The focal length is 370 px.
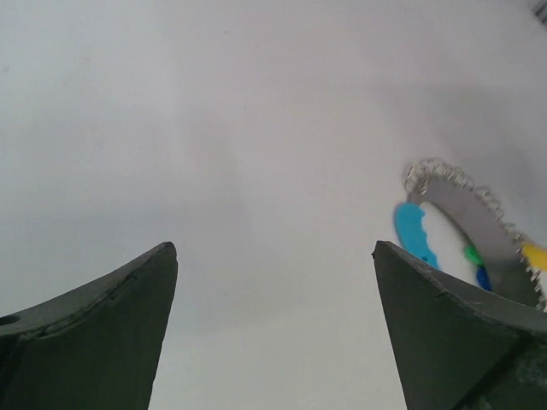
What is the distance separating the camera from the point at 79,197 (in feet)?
0.908

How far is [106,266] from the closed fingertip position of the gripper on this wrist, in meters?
0.161

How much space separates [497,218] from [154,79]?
0.382 m

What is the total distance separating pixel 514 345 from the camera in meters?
0.061

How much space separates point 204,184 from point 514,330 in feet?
0.892

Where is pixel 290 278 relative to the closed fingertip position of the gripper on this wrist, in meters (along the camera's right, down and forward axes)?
(0.012, 0.040, 0.141)

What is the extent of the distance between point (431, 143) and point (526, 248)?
0.493 feet

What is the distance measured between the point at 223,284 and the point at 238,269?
0.055 feet

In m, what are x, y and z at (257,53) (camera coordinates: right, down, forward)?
(-0.018, -0.172, 0.420)

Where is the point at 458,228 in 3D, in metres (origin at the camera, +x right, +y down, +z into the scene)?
(0.187, 0.024, 0.368)

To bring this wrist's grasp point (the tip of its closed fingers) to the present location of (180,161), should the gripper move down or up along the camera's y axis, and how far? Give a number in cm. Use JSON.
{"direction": "up", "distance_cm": 5.5}

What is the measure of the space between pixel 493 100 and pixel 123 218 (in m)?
0.505

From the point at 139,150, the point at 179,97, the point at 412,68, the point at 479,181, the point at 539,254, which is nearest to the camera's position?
the point at 139,150

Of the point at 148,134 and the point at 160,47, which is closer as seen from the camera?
the point at 148,134

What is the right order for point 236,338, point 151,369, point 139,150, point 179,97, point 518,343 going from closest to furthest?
1. point 518,343
2. point 151,369
3. point 236,338
4. point 139,150
5. point 179,97

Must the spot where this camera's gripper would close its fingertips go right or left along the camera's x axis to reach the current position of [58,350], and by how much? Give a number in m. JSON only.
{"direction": "left", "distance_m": 0.042}

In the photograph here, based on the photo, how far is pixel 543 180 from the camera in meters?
0.448

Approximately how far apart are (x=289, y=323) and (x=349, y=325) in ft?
0.160

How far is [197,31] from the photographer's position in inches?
16.19

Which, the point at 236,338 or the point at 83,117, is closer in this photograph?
the point at 236,338

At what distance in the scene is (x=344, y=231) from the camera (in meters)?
0.328

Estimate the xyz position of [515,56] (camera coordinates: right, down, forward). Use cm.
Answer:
(40.3, -24.6, 60.0)

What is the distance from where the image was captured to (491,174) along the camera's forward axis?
0.425m

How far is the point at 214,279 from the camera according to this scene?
27.3 cm

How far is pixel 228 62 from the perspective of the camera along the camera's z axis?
1.308 feet

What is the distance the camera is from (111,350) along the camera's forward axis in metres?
0.092

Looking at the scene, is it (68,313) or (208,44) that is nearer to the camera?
(68,313)
